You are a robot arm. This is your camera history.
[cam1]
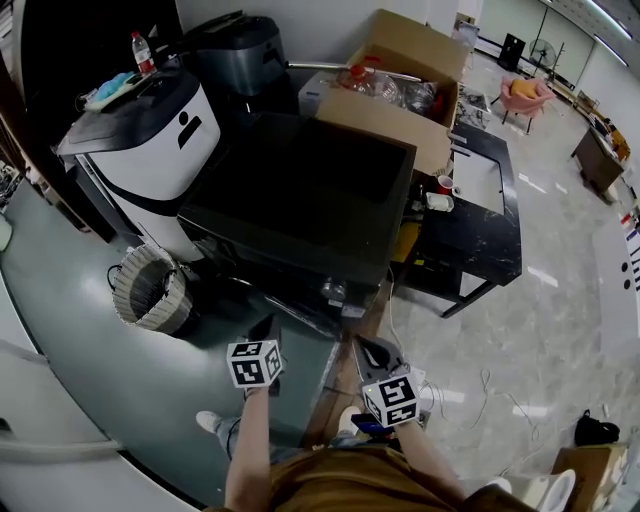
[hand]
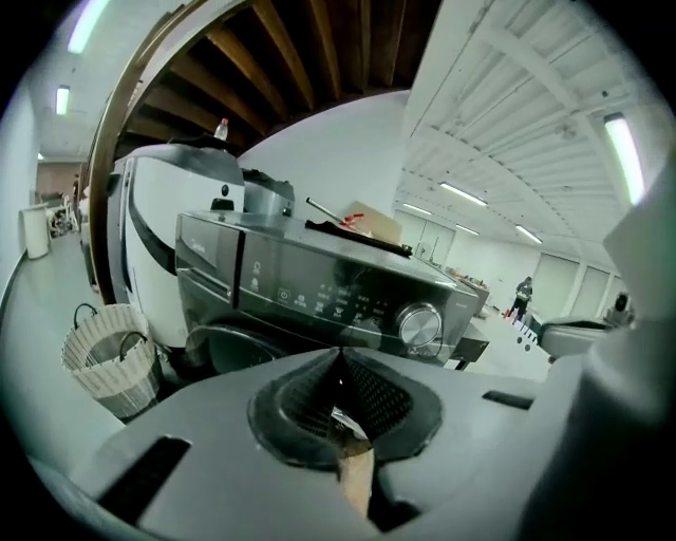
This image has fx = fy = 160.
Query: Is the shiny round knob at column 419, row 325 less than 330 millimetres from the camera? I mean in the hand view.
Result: yes
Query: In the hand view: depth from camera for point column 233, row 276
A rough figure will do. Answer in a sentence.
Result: The camera is 226 millimetres from point column 233, row 276.
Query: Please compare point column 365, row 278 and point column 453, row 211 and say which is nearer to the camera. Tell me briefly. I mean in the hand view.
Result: Closer: point column 365, row 278
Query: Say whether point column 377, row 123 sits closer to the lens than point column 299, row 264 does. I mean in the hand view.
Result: no
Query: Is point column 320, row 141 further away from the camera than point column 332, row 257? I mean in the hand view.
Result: yes
